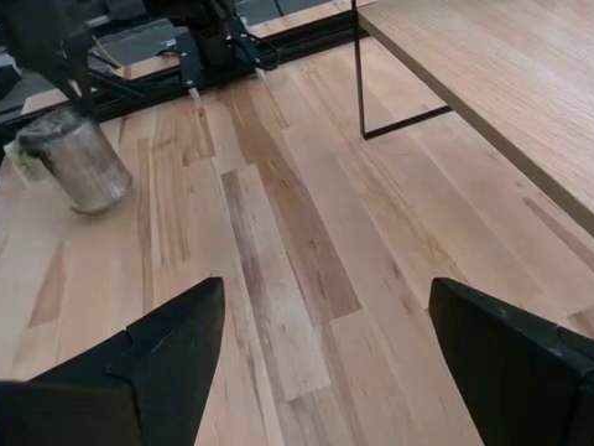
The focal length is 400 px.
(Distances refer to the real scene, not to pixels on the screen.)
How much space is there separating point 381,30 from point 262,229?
8.45 inches

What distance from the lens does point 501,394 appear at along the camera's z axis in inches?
3.01

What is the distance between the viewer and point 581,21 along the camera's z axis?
28.7 centimetres

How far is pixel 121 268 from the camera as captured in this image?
0.417 m

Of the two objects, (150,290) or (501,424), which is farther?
(150,290)

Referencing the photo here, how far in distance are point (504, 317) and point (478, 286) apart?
0.896 ft

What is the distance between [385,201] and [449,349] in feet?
1.056

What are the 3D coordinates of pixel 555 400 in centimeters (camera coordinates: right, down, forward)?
(4.1, 2.8, 6.3)

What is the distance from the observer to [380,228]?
386 mm

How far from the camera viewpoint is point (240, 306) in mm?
358

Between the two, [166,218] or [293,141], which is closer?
[166,218]

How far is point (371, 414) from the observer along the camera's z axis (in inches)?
10.98

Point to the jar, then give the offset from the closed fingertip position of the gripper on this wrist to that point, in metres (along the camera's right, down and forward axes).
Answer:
[77,161], offset (-0.255, -0.087, 0.335)

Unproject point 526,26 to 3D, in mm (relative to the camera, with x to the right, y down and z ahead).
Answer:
(171, -146, 297)

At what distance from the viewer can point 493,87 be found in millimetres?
256

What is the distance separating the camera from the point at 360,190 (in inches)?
16.78

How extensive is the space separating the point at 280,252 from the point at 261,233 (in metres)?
0.034
